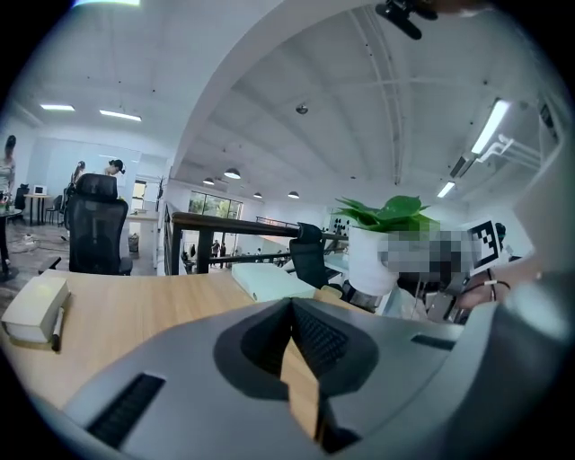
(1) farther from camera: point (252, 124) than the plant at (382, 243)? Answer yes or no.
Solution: yes
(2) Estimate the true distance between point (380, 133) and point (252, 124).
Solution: 3.37 m
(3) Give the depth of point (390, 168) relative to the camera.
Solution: 3.77 m
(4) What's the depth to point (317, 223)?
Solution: 6.38 m
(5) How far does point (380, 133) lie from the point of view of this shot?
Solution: 2.44 m
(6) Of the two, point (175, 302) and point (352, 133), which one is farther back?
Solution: point (352, 133)
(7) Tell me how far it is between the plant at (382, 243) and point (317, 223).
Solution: 6.37 m
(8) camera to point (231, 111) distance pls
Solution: 2.67 m
